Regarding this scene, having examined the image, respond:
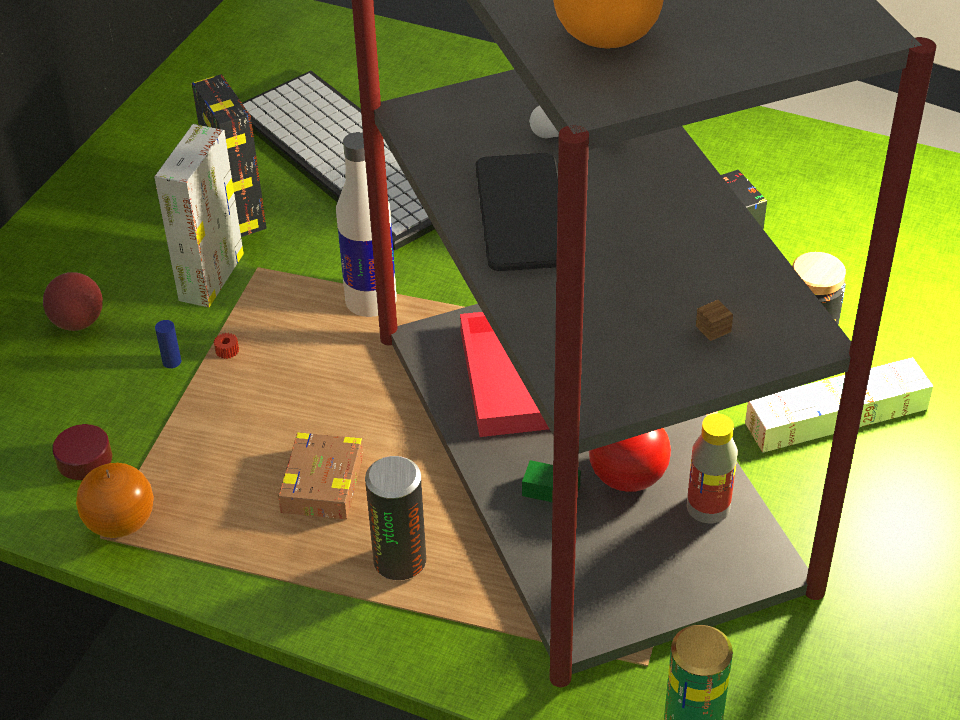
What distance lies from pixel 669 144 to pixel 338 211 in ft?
1.35

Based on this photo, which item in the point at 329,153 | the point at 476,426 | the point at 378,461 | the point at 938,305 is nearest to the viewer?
the point at 378,461

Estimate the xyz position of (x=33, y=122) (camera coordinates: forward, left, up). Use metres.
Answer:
(2.086, 0.549, 0.292)

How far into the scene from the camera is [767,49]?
1.21 m

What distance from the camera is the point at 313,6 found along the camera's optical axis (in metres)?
2.42

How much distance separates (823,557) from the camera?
1611 mm

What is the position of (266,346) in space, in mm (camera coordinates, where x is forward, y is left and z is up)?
(1924, 242, 15)

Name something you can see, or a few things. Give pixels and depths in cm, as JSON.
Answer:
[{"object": "phone", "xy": [519, 210], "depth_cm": 156.3}, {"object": "ball", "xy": [72, 301], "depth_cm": 190.6}]

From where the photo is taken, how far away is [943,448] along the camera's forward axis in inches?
70.79

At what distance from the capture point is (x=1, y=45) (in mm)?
1985

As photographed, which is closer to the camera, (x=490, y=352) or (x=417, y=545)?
(x=417, y=545)

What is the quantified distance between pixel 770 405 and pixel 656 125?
0.69 metres

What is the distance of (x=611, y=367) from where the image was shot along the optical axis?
56.22 inches

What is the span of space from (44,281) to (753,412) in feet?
2.78

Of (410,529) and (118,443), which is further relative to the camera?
(118,443)

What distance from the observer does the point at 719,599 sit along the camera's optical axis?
1.64 m

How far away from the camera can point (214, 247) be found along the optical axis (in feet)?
6.41

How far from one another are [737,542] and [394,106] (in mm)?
553
